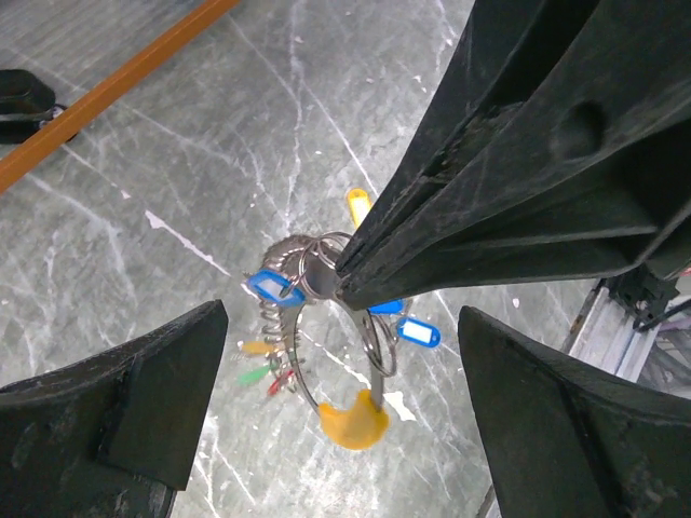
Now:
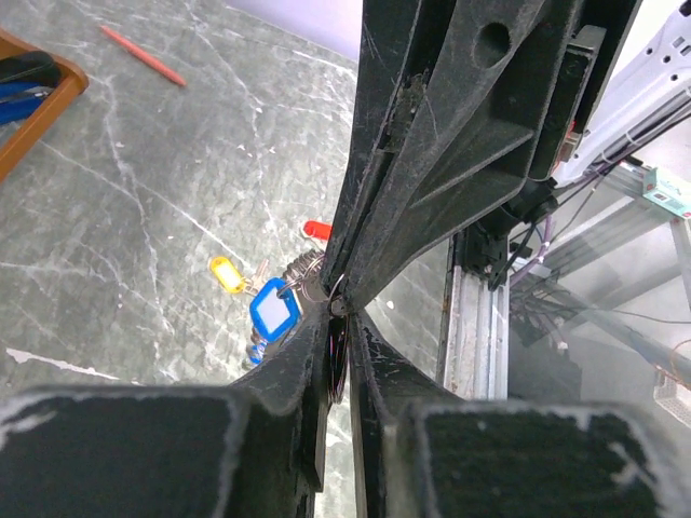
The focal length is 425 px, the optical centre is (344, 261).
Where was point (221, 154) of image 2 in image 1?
[395, 80]
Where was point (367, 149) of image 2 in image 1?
moved
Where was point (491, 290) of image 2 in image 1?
[635, 330]
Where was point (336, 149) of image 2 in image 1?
hidden
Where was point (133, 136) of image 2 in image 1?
[314, 34]
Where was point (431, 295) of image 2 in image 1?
[563, 308]
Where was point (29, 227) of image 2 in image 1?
[194, 99]
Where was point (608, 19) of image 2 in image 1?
moved
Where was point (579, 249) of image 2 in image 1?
out of view
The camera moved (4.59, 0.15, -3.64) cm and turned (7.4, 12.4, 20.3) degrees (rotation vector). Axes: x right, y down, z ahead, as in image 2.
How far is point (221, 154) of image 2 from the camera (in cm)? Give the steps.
In image 1: (395, 80)
Lens distortion: small
Without the rotation = (395, 80) rotated by (-7.4, -12.4, -20.3) degrees = (250, 149)
Parallax in x = 250 - 221 = 29 px
Pixels from centre = 250 - 344 = -94 px
Depth = (focal length * move right - pixels from centre * move ahead) / parallax = (425 * 4.59 - (-94) * (-3.64)) / 29 = (1950.75 - 342.16) / 29 = 1608.59 / 29 = 55.5 cm
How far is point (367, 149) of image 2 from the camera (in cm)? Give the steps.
In image 1: it moved, so can't triangulate
Depth ~ 11.8 cm
